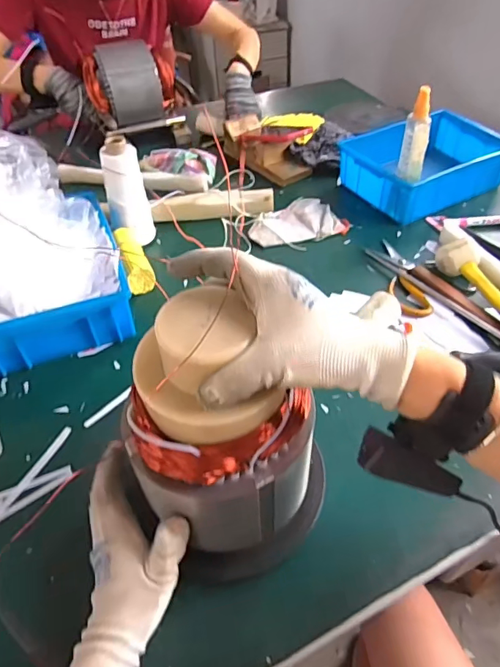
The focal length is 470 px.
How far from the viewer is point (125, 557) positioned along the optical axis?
388 mm

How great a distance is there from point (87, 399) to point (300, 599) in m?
0.33

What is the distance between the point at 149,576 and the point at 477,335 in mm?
505

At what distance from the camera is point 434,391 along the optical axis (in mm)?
292

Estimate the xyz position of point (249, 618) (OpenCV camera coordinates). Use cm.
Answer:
(0.1, 25.2, 42.1)

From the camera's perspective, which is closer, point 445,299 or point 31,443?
point 31,443

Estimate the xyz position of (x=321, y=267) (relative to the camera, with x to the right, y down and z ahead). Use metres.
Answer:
(0.120, -0.110, 0.766)

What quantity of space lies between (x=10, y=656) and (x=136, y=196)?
60.6 centimetres

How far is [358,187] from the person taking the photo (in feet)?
2.91

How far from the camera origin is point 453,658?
1.947 feet

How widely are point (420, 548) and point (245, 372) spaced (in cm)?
29.2

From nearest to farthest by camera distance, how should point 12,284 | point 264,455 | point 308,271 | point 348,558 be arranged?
point 264,455 → point 348,558 → point 12,284 → point 308,271

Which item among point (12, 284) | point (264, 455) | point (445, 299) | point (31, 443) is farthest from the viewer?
point (445, 299)

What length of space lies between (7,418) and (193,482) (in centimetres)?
32.8

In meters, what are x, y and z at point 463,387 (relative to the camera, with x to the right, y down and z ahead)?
(0.136, 0.034, 0.289)

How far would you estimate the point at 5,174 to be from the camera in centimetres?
56.3

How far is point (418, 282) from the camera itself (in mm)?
704

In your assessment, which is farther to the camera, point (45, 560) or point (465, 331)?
point (465, 331)

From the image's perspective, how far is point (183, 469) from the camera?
349mm

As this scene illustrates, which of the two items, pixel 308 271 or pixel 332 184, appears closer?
pixel 308 271

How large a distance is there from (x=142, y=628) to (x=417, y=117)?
756mm

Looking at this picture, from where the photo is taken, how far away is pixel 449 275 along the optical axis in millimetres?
693

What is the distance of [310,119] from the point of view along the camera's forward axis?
1.13 meters
